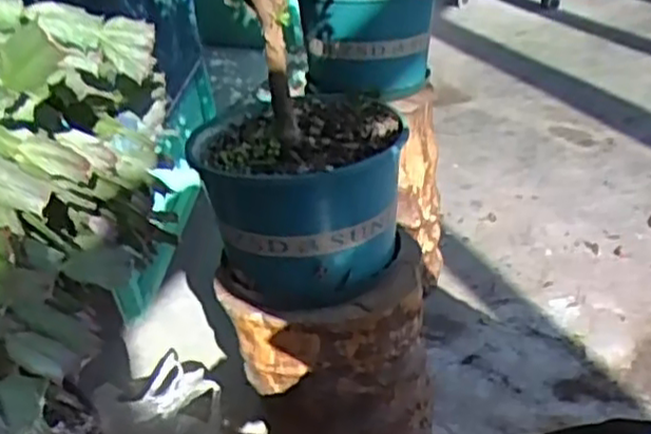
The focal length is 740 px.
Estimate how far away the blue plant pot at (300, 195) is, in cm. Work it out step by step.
Opposite edges: (186, 144), (406, 142)
Actual size ≈ 21.9 cm
Size in the image = √((406 - 186)² + (144 - 142)²) = 220 px
Distance = focal length · actual size / size in the image = 740 · 21.9 / 220 = 73.7 cm
